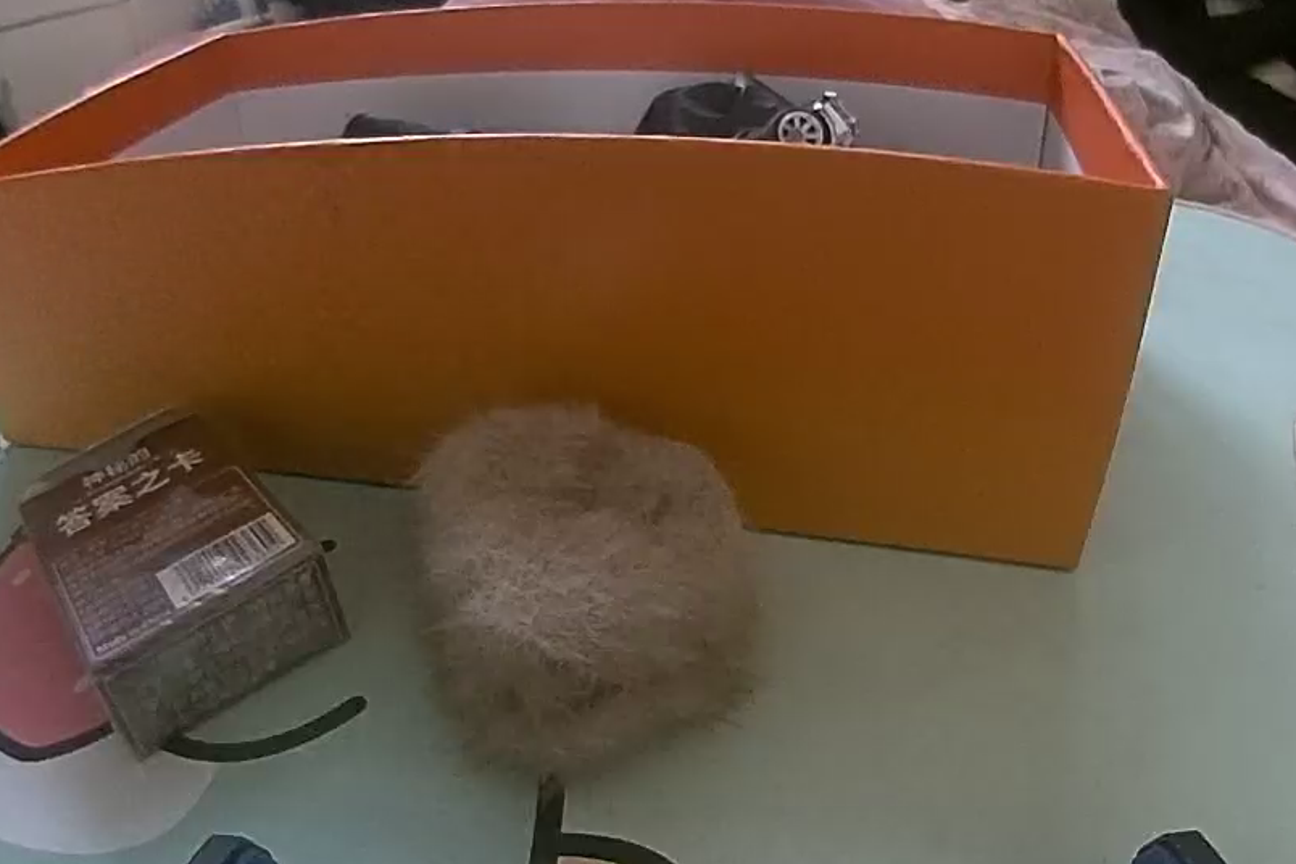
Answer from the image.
From this vantage point, how far off is the mint table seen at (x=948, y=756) in m? Roughly is fine. Reply in plain English. The camera is 0.13 meters from the mint table.
what is distance of the brown card box seen at (x=182, y=579) to the camera
I need it in m. Roughly is fine. Reply in plain English. The depth is 0.13 meters.
Could you tell me whether the furry brown pouch would fit into a gap 0.03 meters wide? Yes or no? No
Tell me how far it is between the furry brown pouch seen at (x=585, y=587) and the orange box seen at (x=545, y=305). I need it in m. Roughly is fine. Reply in plain English. Roughly 0.05 meters in a straight line.
